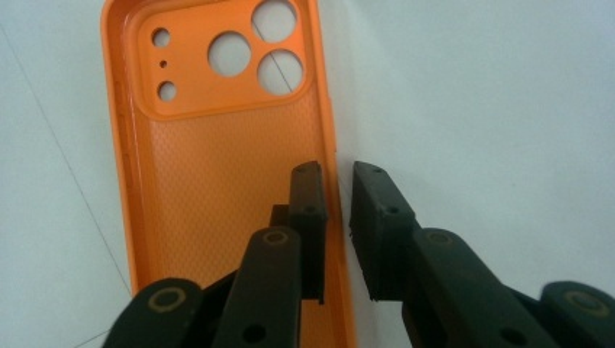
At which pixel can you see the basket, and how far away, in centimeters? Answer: No basket in this image.
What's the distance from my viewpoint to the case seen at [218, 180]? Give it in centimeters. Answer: Around 11.6 centimetres.
